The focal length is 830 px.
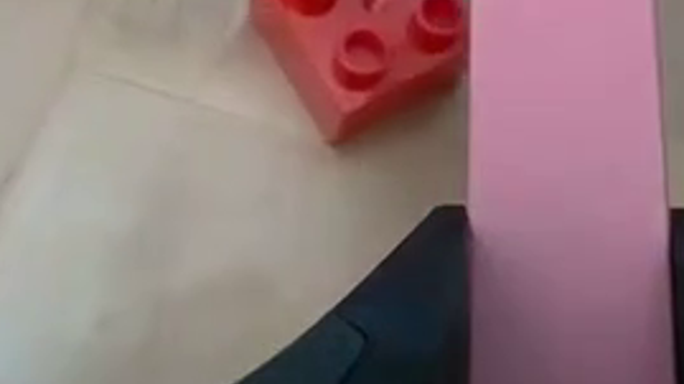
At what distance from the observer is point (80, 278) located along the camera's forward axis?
148 millimetres

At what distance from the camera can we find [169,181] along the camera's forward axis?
0.504 feet

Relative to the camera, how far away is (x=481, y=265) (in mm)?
97

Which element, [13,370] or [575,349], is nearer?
[575,349]

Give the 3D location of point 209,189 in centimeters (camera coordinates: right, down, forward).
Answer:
(-2.3, -0.1, 15.4)

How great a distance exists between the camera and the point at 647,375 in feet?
0.297

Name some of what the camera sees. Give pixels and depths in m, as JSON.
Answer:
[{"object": "long pink plastic bar", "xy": [570, 225], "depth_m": 0.095}]

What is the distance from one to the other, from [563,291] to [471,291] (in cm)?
1.1

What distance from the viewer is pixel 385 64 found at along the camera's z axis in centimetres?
14.0

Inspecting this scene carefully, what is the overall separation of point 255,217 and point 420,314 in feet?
0.266

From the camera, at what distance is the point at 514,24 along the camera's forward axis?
101 millimetres

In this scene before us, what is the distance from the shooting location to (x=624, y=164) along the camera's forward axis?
0.309ft

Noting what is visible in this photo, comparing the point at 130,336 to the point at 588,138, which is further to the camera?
the point at 130,336

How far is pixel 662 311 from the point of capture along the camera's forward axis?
0.091 meters

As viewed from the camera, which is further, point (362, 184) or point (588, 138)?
point (362, 184)

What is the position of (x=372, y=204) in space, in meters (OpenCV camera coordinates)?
(0.006, 0.002, 0.157)

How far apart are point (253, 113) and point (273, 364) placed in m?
0.093

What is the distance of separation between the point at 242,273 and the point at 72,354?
0.029 m
